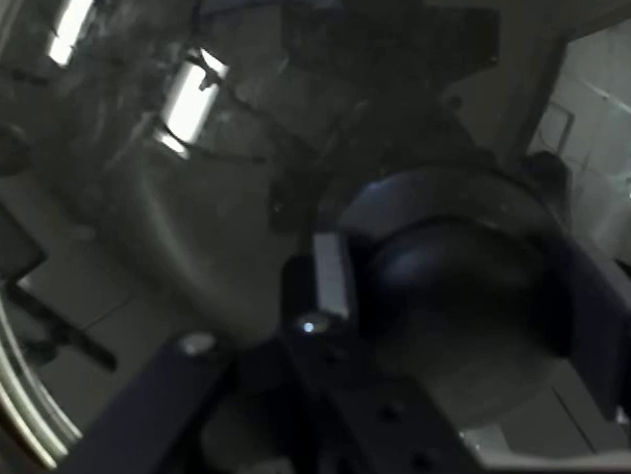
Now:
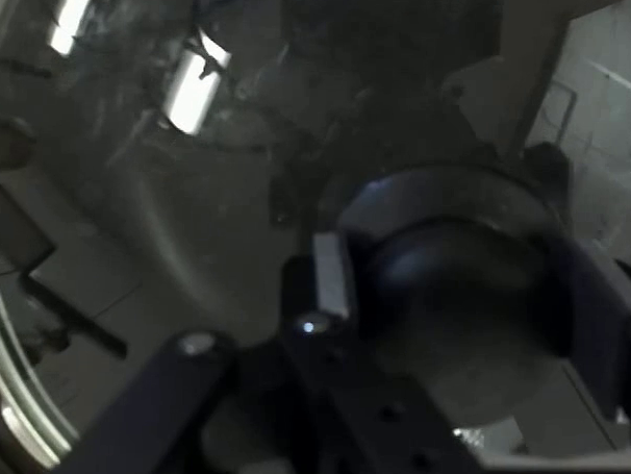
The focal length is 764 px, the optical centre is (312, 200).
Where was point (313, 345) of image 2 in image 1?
on the gripper
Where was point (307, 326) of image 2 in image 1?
on the gripper
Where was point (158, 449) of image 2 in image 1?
on the gripper
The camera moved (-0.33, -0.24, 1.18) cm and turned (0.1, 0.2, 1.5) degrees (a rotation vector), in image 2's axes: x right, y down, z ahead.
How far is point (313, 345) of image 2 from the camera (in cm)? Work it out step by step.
Match in image 1: it moves with the camera, so can't triangulate
Estimated depth ~ 12.1 cm
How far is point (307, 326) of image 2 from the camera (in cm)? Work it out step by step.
Match in image 1: it moves with the camera, so can't triangulate
Estimated depth ~ 12.5 cm
